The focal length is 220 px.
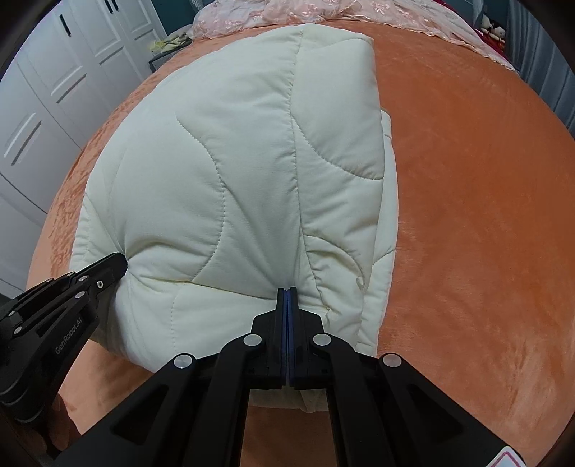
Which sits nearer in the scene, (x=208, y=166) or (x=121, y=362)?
(x=208, y=166)

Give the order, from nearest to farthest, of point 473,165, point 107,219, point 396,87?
point 107,219 < point 473,165 < point 396,87

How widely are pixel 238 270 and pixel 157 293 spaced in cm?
5.4

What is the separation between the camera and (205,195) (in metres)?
0.10

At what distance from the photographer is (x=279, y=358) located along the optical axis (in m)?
0.07

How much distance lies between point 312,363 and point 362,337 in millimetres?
53

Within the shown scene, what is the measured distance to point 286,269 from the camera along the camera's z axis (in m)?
0.11

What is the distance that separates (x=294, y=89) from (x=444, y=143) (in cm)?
21.4

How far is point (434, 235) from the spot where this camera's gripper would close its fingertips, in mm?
132

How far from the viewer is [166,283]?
111mm

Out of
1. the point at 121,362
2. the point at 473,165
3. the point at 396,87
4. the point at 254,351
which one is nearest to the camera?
the point at 254,351

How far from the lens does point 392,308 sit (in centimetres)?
14.3

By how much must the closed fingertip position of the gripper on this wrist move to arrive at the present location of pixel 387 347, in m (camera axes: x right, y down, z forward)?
(0.067, 0.037, 0.003)

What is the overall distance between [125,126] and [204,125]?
0.327ft

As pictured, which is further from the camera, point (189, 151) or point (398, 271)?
point (398, 271)

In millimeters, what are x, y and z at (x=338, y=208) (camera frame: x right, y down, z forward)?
(23, -16, 101)

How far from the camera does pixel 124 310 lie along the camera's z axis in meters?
0.12

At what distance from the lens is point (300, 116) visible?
9.6cm

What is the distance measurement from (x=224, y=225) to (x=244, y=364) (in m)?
0.06

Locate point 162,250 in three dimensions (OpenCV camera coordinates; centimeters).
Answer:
(-7.0, 0.5, 10.9)

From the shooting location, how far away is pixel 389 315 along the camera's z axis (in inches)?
5.57

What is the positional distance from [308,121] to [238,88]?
4.4 centimetres

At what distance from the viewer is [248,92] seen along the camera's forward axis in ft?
0.31

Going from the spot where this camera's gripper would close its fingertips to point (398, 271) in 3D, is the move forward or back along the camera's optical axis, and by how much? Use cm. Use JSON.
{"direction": "forward", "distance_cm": 2.4}

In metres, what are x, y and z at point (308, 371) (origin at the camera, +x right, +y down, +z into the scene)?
(0.006, 0.043, 0.065)

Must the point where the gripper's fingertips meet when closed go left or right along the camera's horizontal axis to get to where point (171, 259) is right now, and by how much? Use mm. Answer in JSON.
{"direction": "left", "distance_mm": 65}

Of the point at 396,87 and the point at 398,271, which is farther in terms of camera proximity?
the point at 396,87
